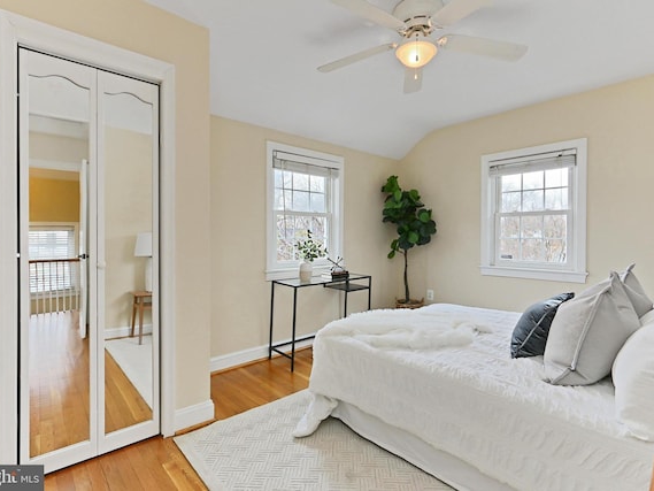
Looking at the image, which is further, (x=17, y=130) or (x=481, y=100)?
(x=481, y=100)

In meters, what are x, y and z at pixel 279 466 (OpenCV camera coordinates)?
(-0.25, 1.17, 1.86)

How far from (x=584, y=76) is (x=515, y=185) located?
3.75ft

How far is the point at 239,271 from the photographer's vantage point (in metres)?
3.31

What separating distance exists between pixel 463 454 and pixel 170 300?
69.9 inches

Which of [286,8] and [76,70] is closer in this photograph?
[76,70]

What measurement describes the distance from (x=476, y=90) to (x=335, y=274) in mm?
2232

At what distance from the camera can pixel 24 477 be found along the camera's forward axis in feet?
5.19

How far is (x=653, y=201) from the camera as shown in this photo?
284 cm

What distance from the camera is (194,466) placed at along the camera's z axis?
187 cm

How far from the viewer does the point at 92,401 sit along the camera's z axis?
1.93 m

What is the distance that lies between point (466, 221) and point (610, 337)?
2671 millimetres

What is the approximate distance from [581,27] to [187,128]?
8.88 feet

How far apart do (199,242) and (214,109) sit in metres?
1.42

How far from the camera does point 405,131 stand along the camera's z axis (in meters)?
4.21

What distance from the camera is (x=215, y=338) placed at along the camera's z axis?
10.3ft

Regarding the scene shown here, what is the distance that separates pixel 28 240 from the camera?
5.71ft

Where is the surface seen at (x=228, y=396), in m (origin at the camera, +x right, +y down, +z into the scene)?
(-0.75, 1.15, 2.68)

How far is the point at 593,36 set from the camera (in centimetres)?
244

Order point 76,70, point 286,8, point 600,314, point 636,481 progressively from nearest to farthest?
point 636,481 → point 600,314 → point 76,70 → point 286,8

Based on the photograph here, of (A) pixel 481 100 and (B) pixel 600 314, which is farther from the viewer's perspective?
(A) pixel 481 100

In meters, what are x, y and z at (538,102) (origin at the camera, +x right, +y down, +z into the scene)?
(2.08, -1.40, 3.42)

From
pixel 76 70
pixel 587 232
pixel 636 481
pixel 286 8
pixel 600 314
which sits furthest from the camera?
pixel 587 232
